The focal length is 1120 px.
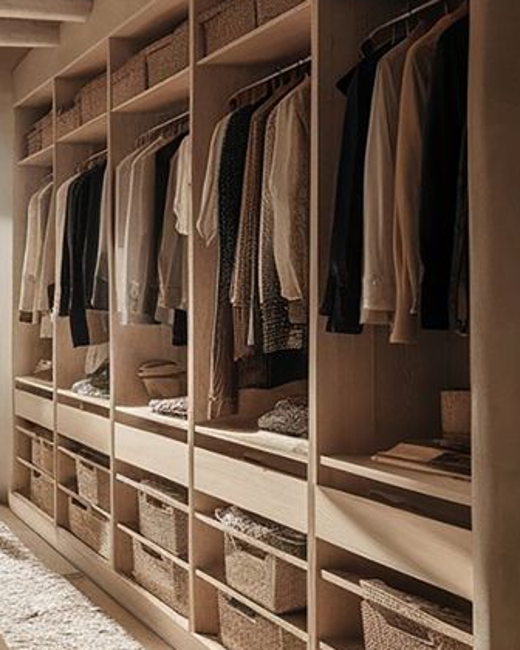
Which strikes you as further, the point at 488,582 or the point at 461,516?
the point at 461,516

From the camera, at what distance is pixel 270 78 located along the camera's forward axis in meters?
3.34

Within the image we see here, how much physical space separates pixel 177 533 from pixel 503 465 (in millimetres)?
1873

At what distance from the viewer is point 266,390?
3740mm

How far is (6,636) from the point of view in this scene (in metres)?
3.80

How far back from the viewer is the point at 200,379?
144 inches

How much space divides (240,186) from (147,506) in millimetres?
1367

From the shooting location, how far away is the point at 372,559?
2680mm

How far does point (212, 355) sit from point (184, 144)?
0.78m

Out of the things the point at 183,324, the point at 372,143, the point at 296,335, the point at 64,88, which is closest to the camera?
the point at 372,143

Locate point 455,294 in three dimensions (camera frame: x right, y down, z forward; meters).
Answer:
(0.41, -0.06, 2.41)

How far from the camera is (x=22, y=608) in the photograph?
4143 millimetres

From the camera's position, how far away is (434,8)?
297cm

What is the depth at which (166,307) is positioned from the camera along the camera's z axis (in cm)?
402

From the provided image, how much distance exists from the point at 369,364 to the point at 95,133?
8.75 ft

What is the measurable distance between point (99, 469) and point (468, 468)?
2517 mm

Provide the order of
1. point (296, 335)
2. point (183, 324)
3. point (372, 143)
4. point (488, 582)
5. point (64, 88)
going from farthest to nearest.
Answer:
point (64, 88)
point (183, 324)
point (296, 335)
point (372, 143)
point (488, 582)

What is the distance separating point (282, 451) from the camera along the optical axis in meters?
3.15

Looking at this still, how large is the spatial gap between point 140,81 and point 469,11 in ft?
7.09

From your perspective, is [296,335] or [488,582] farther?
[296,335]

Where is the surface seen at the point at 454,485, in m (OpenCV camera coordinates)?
(0.41, 0.34, 2.43)

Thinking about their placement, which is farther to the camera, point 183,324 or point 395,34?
point 183,324

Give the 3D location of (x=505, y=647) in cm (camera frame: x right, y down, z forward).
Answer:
(47, 63, 222)
